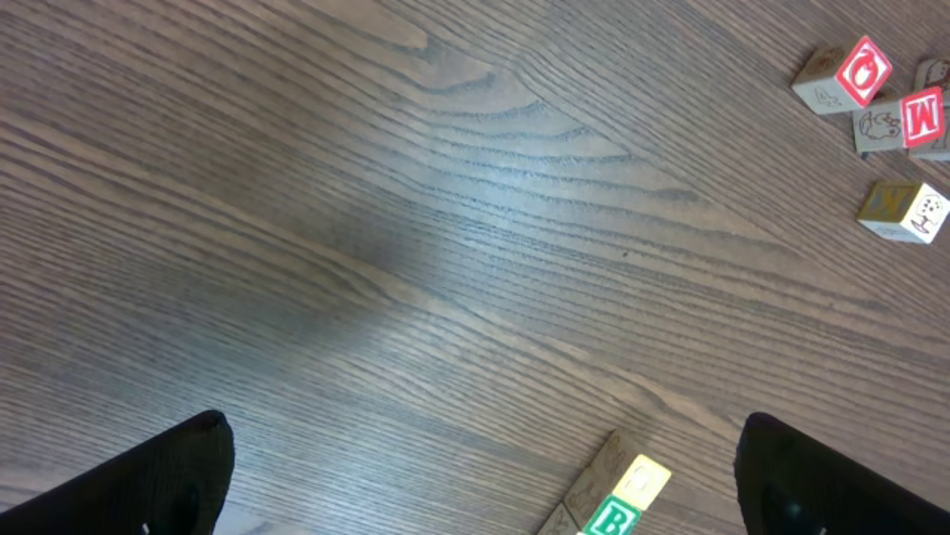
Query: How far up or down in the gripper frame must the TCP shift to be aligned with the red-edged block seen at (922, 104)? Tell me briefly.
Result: Approximately 3.4 centimetres up.
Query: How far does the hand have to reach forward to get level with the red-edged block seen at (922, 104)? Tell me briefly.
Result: Approximately 23.0 centimetres.
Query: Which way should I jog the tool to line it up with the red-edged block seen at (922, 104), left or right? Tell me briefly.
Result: Looks like right.
